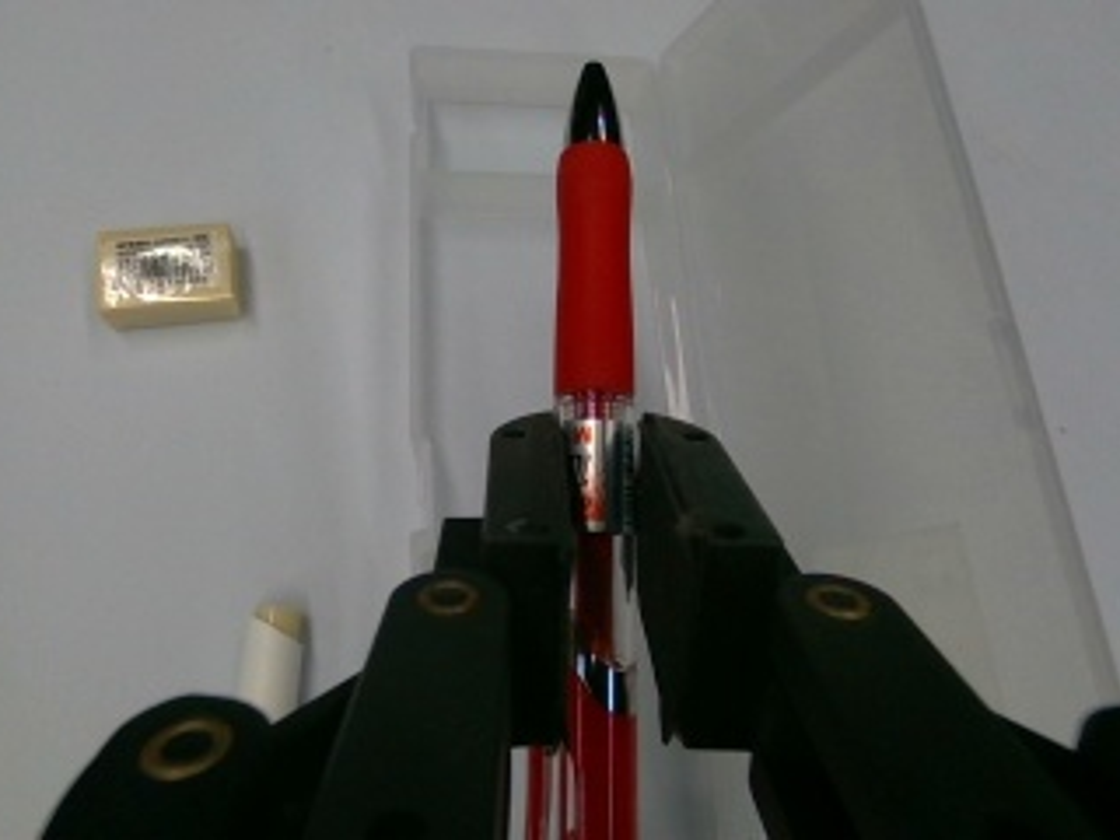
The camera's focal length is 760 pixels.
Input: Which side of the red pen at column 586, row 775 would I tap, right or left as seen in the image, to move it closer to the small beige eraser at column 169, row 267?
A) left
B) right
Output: B
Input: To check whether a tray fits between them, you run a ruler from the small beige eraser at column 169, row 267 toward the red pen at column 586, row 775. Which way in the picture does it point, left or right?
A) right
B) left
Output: A
